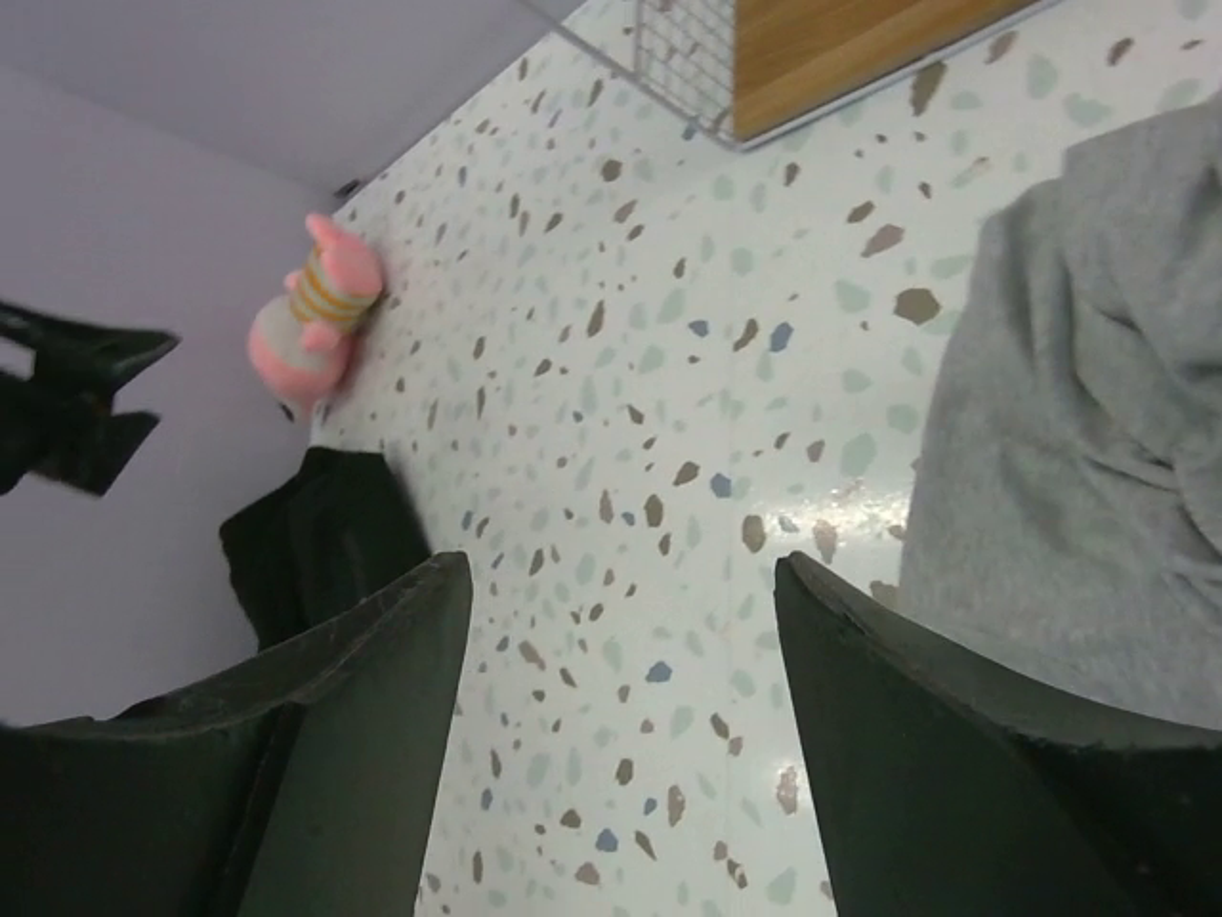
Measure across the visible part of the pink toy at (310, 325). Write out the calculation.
True size ≈ 17.2 cm
Edges: (275, 394), (356, 238)
Size in pixels = √((356 − 275)² + (394 − 238)²) = 176 px
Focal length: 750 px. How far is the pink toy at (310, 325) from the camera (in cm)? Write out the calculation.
Depth = focal length × true size / size in pixels = 750 × 17.2 / 176 = 73.3 cm
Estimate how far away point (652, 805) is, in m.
0.398
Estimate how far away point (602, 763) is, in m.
0.429
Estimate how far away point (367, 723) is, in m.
0.091
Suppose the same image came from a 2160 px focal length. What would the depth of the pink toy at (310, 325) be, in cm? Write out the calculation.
Depth = focal length × true size / size in pixels = 2160 × 17.2 / 176 = 211.1 cm
